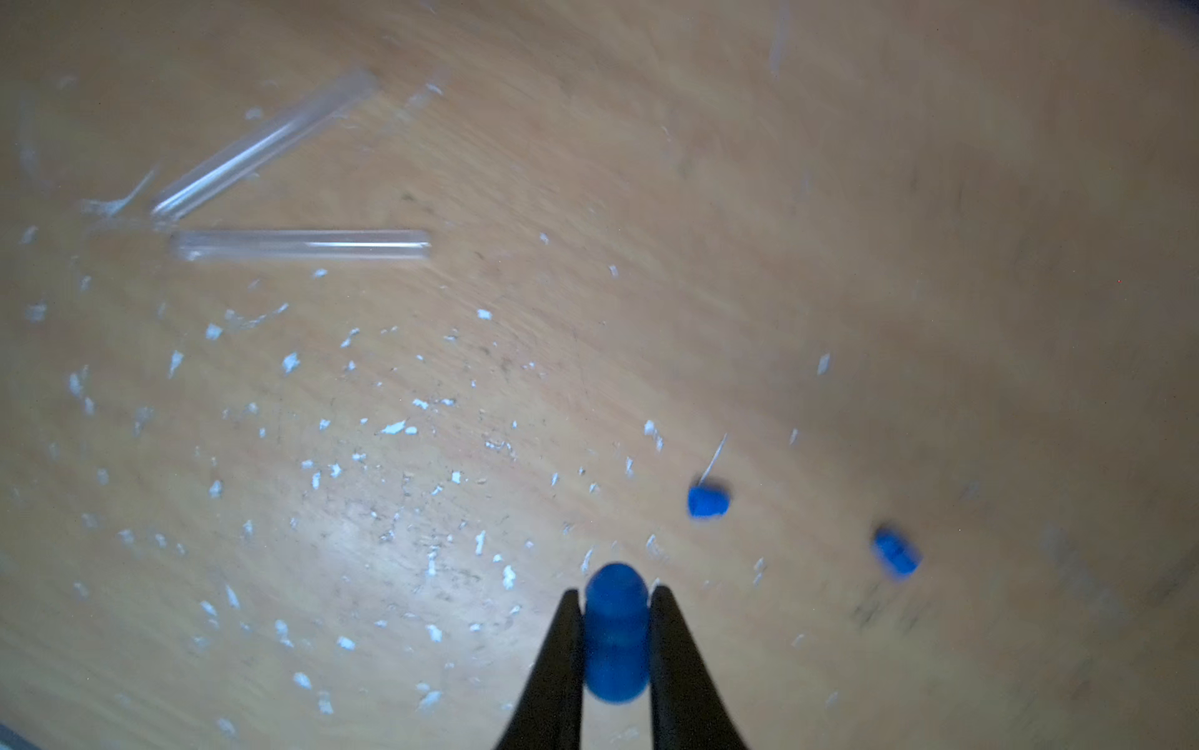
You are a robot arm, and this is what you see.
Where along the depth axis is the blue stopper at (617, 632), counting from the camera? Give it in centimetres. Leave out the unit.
8
